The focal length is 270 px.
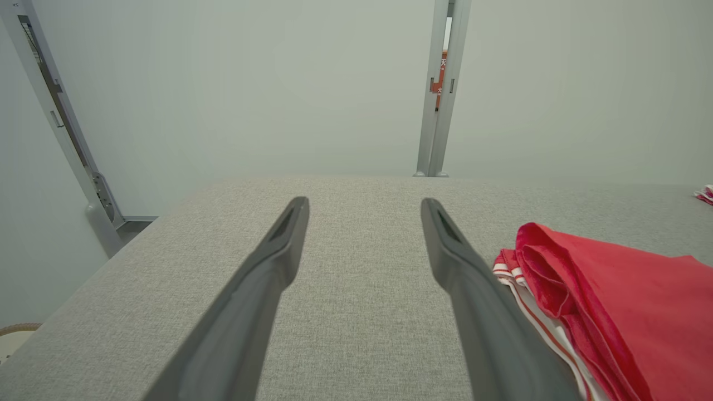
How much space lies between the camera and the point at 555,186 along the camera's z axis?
0.454 m

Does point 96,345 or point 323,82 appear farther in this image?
point 323,82

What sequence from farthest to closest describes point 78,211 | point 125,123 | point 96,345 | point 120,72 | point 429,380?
point 125,123 > point 120,72 > point 78,211 > point 96,345 > point 429,380

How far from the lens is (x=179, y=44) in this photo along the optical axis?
64.6 centimetres

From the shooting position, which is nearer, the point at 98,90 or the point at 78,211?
the point at 78,211

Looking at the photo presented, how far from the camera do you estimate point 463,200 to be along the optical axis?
0.394 m

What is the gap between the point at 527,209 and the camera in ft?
1.227

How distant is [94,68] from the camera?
66.6 cm

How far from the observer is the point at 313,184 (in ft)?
1.485

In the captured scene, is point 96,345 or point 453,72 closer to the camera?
point 96,345

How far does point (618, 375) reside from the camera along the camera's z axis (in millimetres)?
153

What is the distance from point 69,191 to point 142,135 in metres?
0.247

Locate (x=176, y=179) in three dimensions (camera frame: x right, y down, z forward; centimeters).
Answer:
(-55.1, -3.8, 82.1)

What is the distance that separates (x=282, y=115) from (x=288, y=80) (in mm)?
92

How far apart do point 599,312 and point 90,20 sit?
1050mm

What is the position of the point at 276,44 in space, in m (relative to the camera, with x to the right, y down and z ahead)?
(-0.194, -0.357, 0.649)

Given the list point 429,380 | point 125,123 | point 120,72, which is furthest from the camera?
point 125,123

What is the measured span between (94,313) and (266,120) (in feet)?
1.923

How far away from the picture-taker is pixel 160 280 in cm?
27.1

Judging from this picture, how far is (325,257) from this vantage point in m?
0.290

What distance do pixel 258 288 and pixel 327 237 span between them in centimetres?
25.4

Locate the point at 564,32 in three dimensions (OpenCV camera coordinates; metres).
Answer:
(0.500, -0.384, 0.626)

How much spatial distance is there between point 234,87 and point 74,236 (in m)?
0.508
